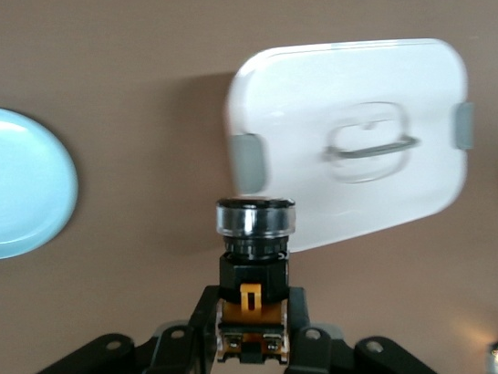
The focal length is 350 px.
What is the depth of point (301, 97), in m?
0.40
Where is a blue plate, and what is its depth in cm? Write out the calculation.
Location: (28, 172)
Opposite edges: (29, 119), (29, 251)
Size in the image = 251 - 119 = 132 px
Real size: about 16.6 cm
Distance from the camera = focal length * real size / size in the image = 350 * 16.6 / 132 = 44.0 cm
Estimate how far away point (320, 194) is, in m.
0.43
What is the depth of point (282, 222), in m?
0.14
